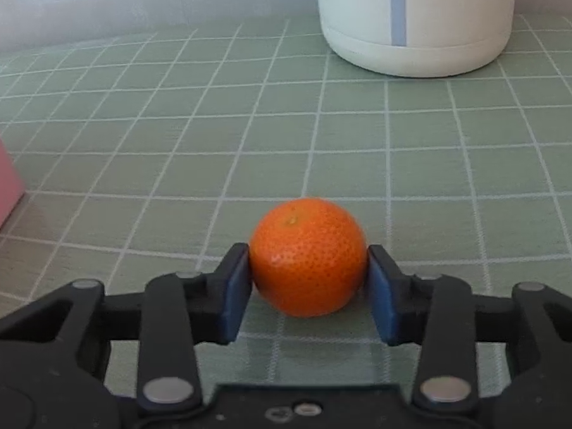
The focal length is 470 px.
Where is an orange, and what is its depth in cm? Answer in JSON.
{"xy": [307, 249], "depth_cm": 11.9}
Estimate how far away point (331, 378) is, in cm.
13.7
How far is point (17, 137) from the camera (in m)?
0.272
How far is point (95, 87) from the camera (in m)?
0.311
